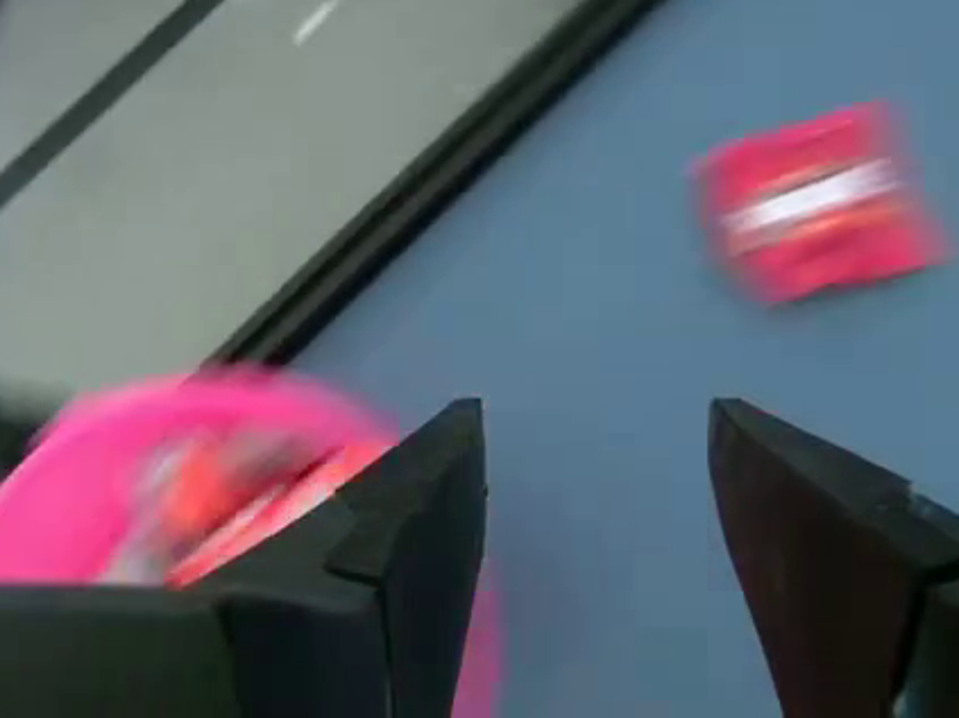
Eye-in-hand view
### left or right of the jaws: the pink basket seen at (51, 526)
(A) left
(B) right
(A) left

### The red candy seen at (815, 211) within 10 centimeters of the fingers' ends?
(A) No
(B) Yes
(A) No

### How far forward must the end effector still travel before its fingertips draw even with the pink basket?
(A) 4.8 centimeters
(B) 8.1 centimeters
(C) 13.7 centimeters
(B) 8.1 centimeters

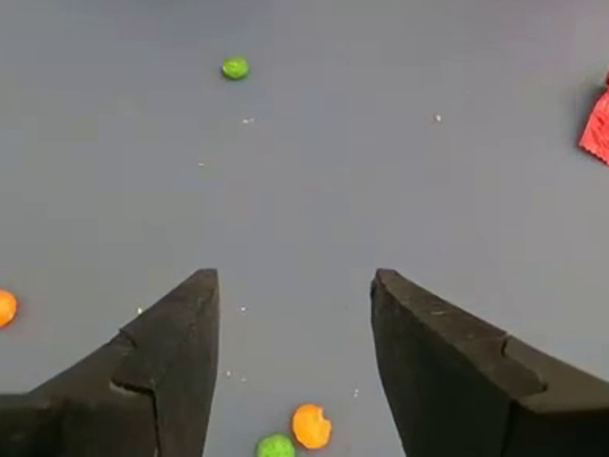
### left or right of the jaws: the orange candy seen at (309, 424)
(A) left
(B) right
(B) right

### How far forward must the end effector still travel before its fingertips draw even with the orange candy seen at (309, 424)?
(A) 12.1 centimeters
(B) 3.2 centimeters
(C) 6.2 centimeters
(C) 6.2 centimeters

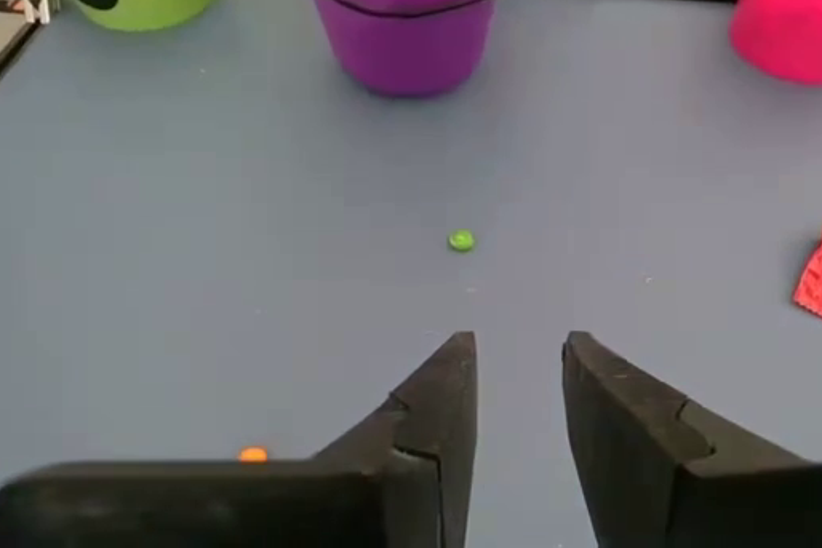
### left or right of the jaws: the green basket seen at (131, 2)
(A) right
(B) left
(B) left

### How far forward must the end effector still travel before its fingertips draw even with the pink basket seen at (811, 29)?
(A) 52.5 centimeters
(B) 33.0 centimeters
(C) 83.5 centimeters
(B) 33.0 centimeters

